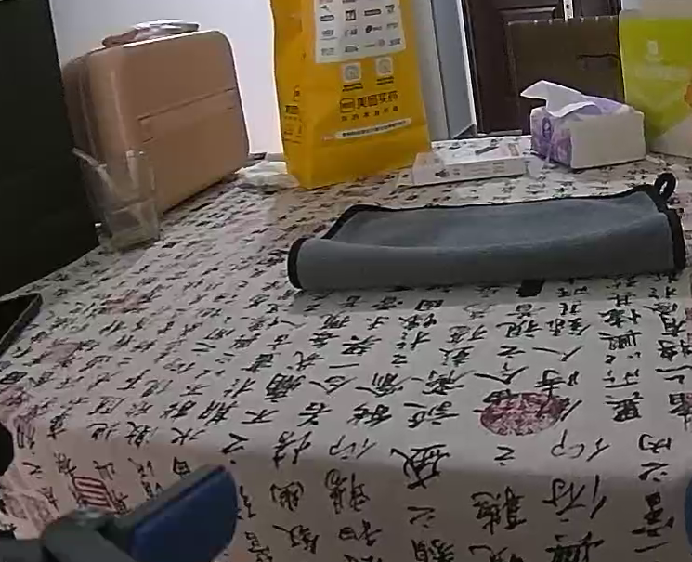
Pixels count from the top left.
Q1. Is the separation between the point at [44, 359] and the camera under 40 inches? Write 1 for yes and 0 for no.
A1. 1

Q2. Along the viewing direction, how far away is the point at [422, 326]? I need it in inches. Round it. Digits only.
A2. 17

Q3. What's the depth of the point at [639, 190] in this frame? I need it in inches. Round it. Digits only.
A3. 22

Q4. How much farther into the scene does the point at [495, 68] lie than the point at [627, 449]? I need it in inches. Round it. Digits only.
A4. 183

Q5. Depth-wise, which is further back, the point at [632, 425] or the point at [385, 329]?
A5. point at [385, 329]

